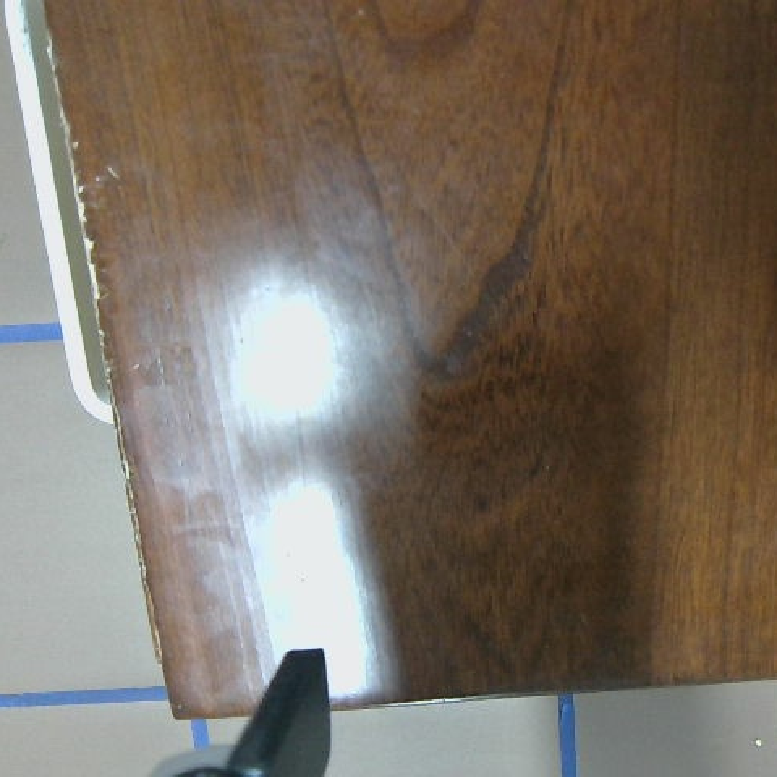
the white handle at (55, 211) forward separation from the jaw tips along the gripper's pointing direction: 12.4 cm
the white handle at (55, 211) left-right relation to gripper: left
